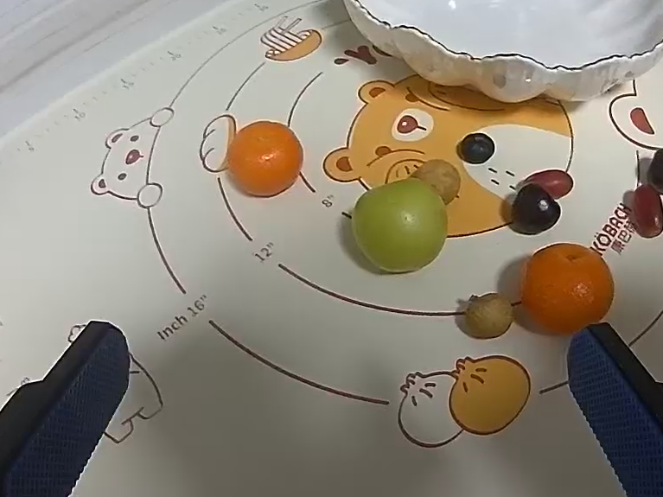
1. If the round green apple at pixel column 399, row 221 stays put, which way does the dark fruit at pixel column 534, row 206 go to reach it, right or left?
left
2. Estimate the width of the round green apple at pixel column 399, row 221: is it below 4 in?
yes
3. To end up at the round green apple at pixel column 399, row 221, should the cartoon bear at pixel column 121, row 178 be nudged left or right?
right
